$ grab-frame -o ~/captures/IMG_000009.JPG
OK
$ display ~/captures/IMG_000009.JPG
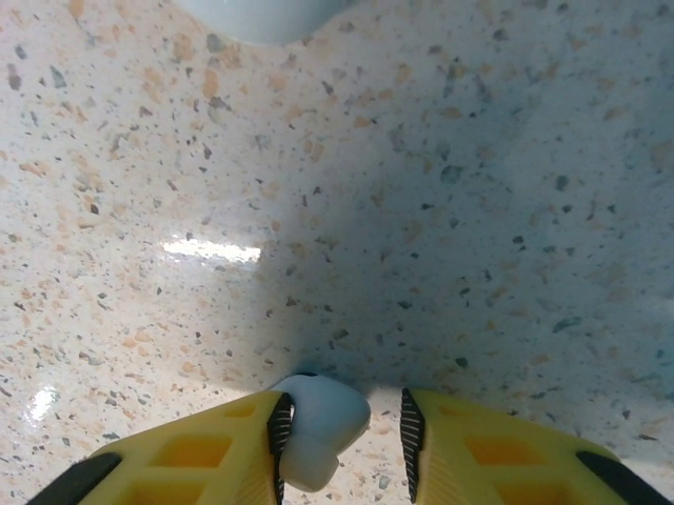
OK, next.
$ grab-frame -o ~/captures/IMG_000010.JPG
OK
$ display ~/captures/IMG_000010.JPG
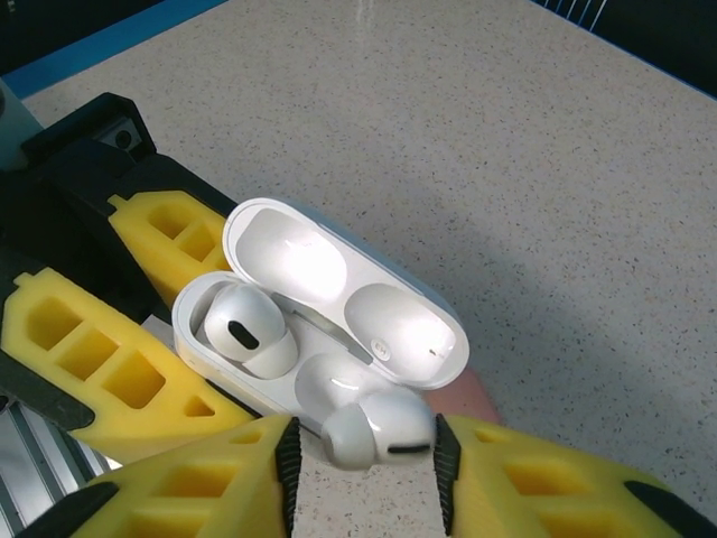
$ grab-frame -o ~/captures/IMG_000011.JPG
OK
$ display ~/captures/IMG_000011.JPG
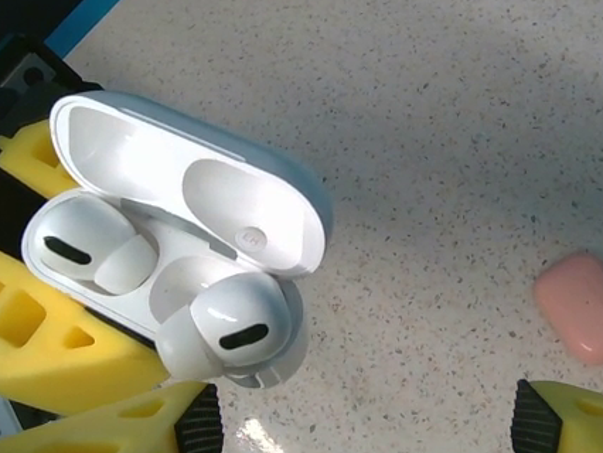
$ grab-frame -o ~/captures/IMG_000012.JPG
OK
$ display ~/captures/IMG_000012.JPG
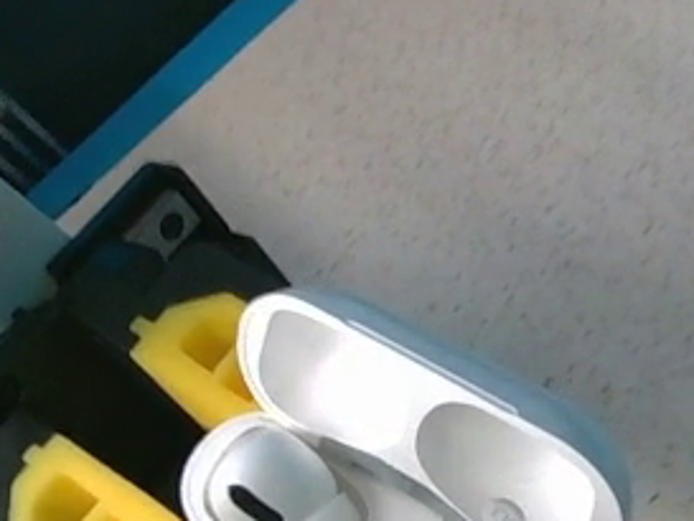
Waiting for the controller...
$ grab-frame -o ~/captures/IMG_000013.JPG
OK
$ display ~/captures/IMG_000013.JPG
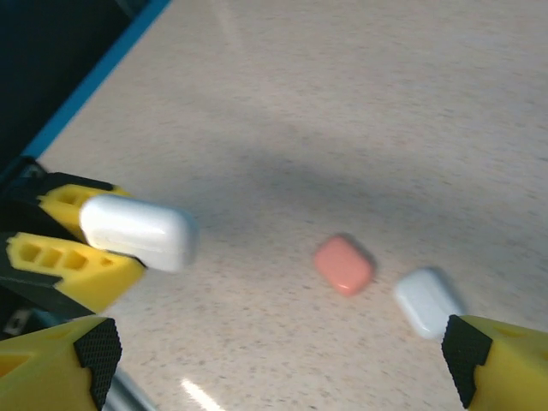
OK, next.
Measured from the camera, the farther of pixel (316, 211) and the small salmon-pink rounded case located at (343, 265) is pixel (316, 211).
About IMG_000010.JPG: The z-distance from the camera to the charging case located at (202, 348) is 9.3 cm.
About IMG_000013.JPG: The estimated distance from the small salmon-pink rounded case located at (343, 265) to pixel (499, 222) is 15.5 cm.
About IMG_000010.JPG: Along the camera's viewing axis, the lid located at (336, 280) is 9.9 cm out.
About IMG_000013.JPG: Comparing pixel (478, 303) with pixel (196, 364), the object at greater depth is pixel (196, 364).
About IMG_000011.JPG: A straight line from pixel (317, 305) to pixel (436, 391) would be 10.0 cm long.
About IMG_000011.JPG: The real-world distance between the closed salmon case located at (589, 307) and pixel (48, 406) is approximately 26.4 cm.
